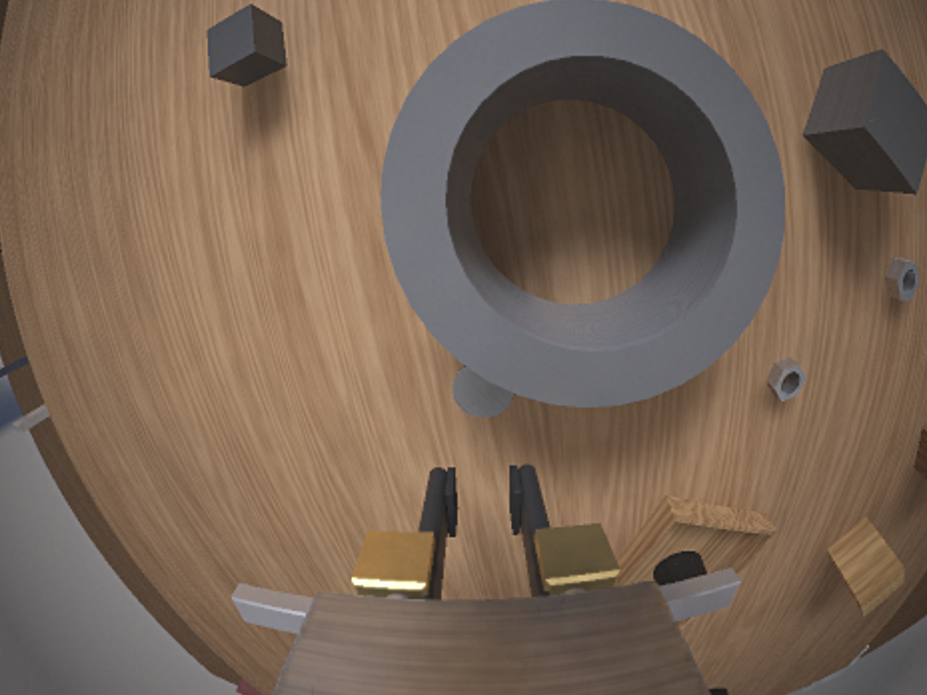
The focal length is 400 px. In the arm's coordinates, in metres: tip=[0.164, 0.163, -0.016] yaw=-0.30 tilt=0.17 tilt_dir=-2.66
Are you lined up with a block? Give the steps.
Block: at (246, 46)
Going straight down, the gripper lands at: (493, 419)
Error right in the picture ≈ -0.085 m
Error up in the picture ≈ 0.157 m
Picture right, in the arm's axes = (cos(yaw), sin(yaw)) = (cos(-0.30), sin(-0.30)) = (0.955, -0.296)
Picture up, in the arm's axes = (-sin(yaw), cos(yaw)) = (0.296, 0.955)
Move = error right * picture right + error up * picture up = -0.085 * (0.955, -0.296) + 0.157 * (0.296, 0.955) = (-0.035, 0.175) m
Goal = tip + move = (0.164, 0.163) + (-0.035, 0.175) = (0.129, 0.338) m
Distance to move = sqrt((-0.035)^2 + 0.175^2) = 0.178 m
Lined up (within 0.02 m)? 0.178 >= 0.02, so no
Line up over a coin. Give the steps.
Coin: at (480, 394)
Going straight down, the gripper lands at: (493, 419)
Error right in the picture ≈ -0.005 m
Error up in the picture ≈ 0.012 m
Picture right, in the arm's axes = (cos(yaw), sin(yaw)) = (cos(-0.30), sin(-0.30)) = (0.955, -0.296)
Picture up, in the arm's axes = (-sin(yaw), cos(yaw)) = (0.296, 0.955)
Move = error right * picture right + error up * picture up = -0.005 * (0.955, -0.296) + 0.012 * (0.296, 0.955) = (-0.001, 0.013) m
Goal = tip + move = (0.164, 0.163) + (-0.001, 0.013) = (0.163, 0.176) m
Distance to move = sqrt((-0.001)^2 + 0.013^2) = 0.013 m
Already lined up (within 0.02 m)? 0.013 < 0.02, so yes
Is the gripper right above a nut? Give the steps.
Nut: at (790, 382)
Going straight down, the gripper lands at: (493, 419)
Error right in the picture ≈ 0.138 m
Error up in the picture ≈ 0.015 m
Picture right, in the arm's axes = (cos(yaw), sin(yaw)) = (cos(-0.30), sin(-0.30)) = (0.955, -0.296)
Picture up, in the arm's axes = (-sin(yaw), cos(yaw)) = (0.296, 0.955)
Move = error right * picture right + error up * picture up = 0.138 * (0.955, -0.296) + 0.015 * (0.296, 0.955) = (0.136, -0.027) m
Goal = tip + move = (0.164, 0.163) + (0.136, -0.027) = (0.300, 0.136) m
Distance to move = sqrt(0.136^2 + (-0.027)^2) = 0.139 m
Lined up (within 0.02 m)? 0.139 >= 0.02, so no
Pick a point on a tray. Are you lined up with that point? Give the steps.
Tray: at (696, 538)
Going straight down, the gripper lands at: (493, 419)
Error right in the picture ≈ 0.111 m
Error up in the picture ≈ -0.079 m
Picture right, in the arm's axes = (cos(yaw), sin(yaw)) = (cos(-0.30), sin(-0.30)) = (0.955, -0.296)
Picture up, in the arm's axes = (-sin(yaw), cos(yaw)) = (0.296, 0.955)
Move = error right * picture right + error up * picture up = 0.111 * (0.955, -0.296) + (-0.079) * (0.296, 0.955) = (0.083, -0.108) m
Goal = tip + move = (0.164, 0.163) + (0.083, -0.108) = (0.247, 0.055) m
Distance to move = sqrt(0.083^2 + (-0.108)^2) = 0.136 m
Lined up (within 0.02 m)? 0.136 >= 0.02, so no
